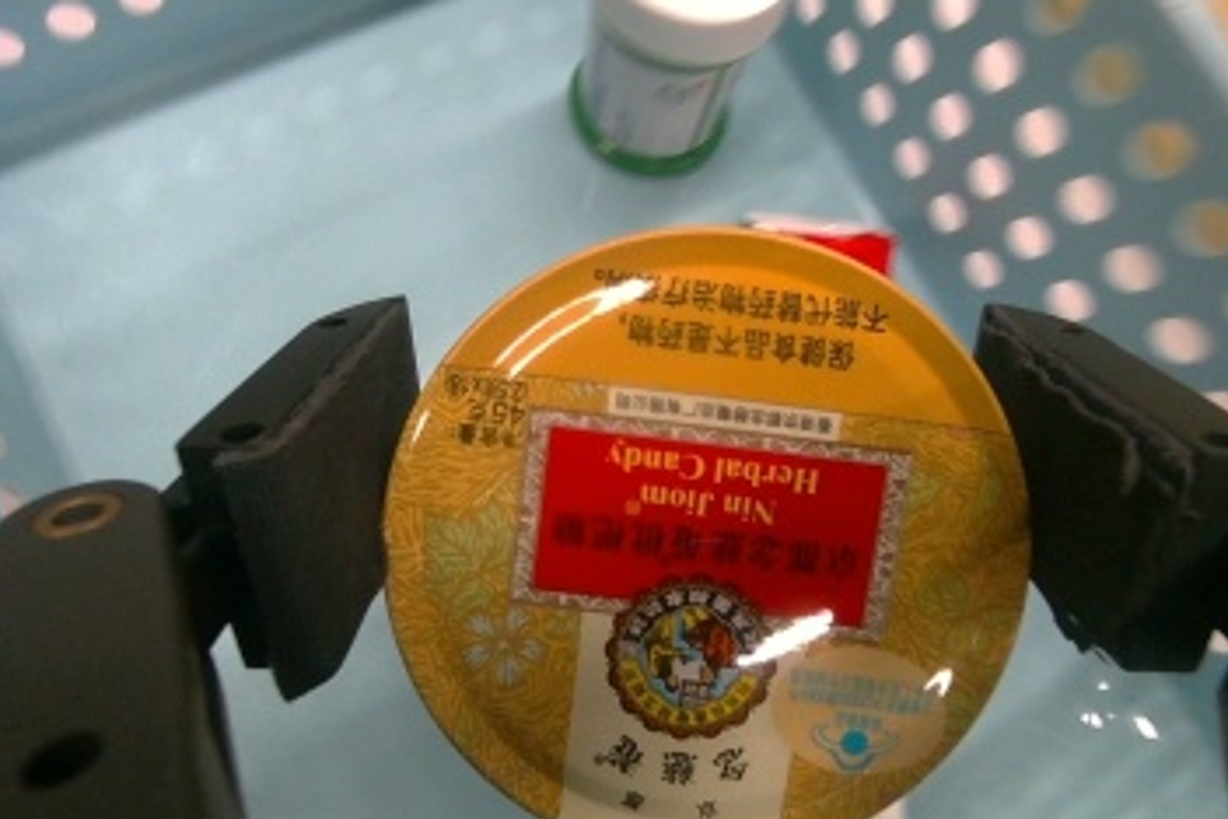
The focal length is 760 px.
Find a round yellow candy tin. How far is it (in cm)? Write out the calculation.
Pixel: (704, 519)
Endpoints: (386, 532), (1026, 532)
Size in pixels = 1026 - 386 = 640 px
Real size ≈ 6.7 cm
Depth = focal length × real size / size in pixels = 760 × 6.7 / 640 = 8.0 cm
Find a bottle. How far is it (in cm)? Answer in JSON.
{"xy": [659, 71], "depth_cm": 14.8}
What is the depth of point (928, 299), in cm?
18.6
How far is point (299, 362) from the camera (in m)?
0.08
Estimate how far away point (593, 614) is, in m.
0.08
